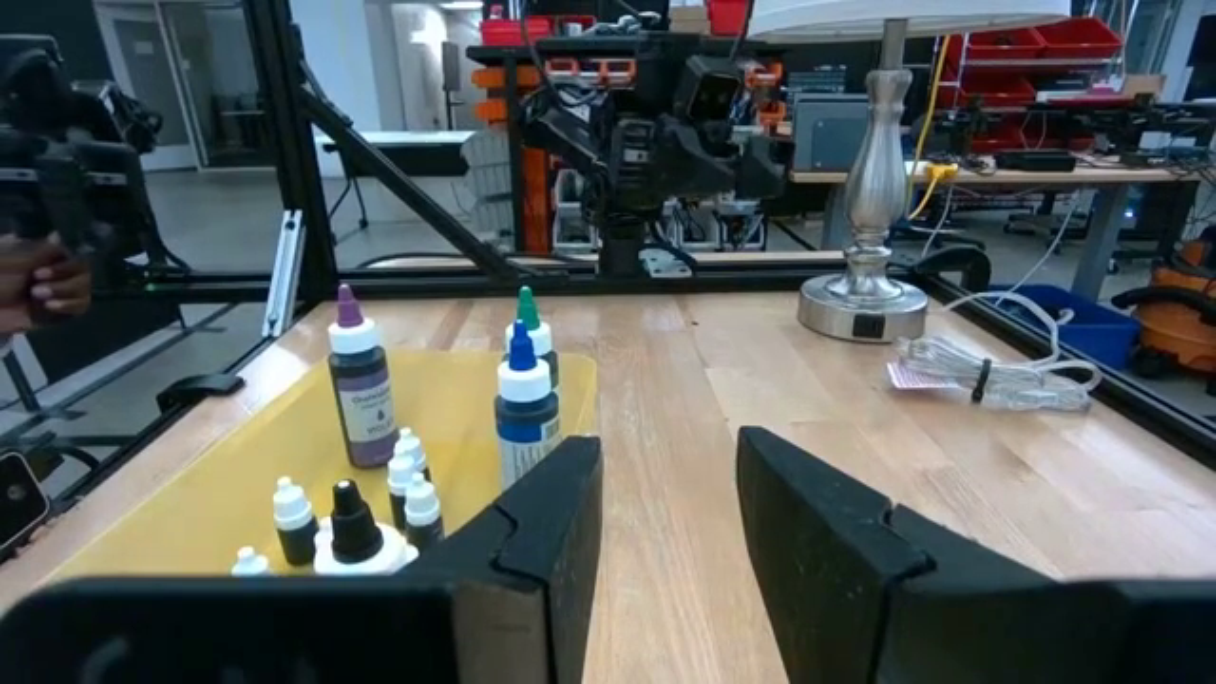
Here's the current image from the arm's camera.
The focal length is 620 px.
Question: how big is the purple-tipped bottle seen at (356,360) lengthwise
Use cm. Round it. Say it as you would aloud.
Answer: twelve centimetres

Question: Before I do anything, I need to know how wide the purple-tipped bottle seen at (356,360) is. Use cm. Round it. Say it as you would aloud.
Answer: three centimetres

Question: How far is it from the lamp seen at (859,306) over to the blue-tipped bottle seen at (525,405), in cm? Round it. Say it as you would aloud.
Answer: forty-two centimetres

